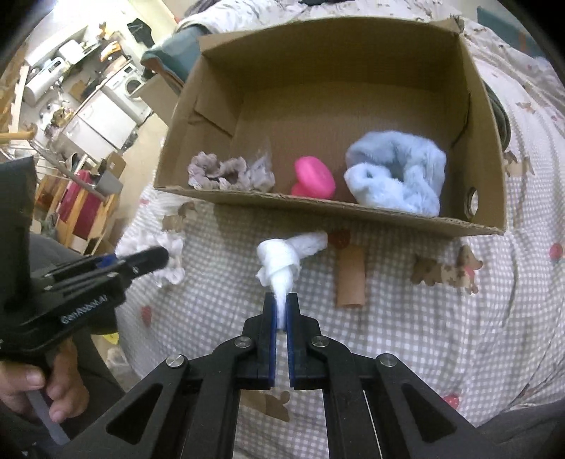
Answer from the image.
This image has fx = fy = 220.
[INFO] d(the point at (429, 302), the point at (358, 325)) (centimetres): 5.8
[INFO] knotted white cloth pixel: (283, 261)
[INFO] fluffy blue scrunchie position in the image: (399, 177)
